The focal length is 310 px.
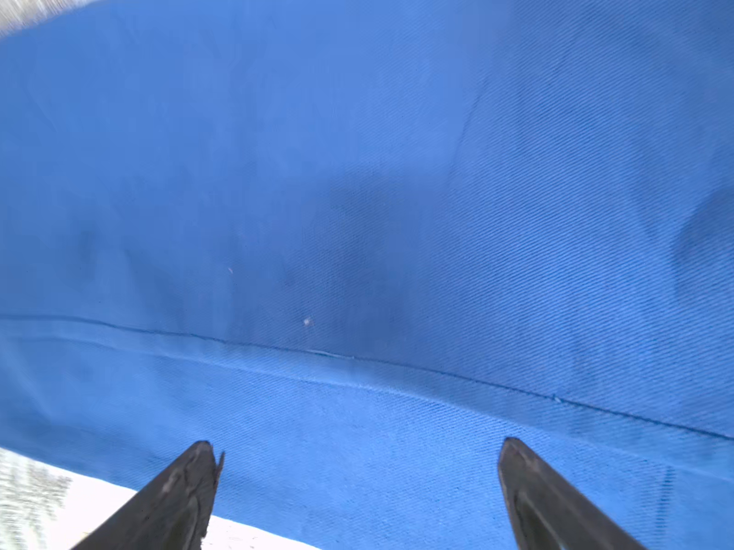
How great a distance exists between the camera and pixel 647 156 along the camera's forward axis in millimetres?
139

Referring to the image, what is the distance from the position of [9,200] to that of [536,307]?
32.5 centimetres

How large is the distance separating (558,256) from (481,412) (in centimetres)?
7.6

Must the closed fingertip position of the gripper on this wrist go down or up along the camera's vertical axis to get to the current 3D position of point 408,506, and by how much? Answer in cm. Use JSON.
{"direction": "down", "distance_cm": 5.9}

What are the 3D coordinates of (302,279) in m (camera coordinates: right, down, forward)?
(-0.035, 0.002, 0.163)

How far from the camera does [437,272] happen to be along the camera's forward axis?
0.503 ft

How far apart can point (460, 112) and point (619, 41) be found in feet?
0.228

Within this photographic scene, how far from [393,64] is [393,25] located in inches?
0.71

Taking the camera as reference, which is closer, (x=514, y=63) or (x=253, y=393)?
(x=514, y=63)

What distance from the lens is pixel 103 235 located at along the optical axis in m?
0.180

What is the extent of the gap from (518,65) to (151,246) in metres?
0.212

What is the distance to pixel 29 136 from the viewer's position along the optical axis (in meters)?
0.190

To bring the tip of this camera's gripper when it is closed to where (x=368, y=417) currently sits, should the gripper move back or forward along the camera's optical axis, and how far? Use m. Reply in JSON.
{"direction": "forward", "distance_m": 0.065}

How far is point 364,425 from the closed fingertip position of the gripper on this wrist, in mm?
69

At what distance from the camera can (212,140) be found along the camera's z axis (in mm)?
169

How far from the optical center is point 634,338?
0.140 meters

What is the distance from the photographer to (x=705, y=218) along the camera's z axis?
13.6 cm

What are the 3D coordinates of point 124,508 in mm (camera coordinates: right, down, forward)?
(-53, 48, 64)

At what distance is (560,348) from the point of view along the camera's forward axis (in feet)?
0.475

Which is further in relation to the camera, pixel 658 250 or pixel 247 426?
pixel 247 426

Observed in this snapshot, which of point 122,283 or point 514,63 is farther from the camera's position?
point 122,283

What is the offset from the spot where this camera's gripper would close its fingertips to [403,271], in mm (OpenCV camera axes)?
(24, -52, 61)

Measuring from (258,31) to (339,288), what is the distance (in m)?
0.139

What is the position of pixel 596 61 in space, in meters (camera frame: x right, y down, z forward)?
(0.100, -0.088, 0.143)

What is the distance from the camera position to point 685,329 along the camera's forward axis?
0.449ft
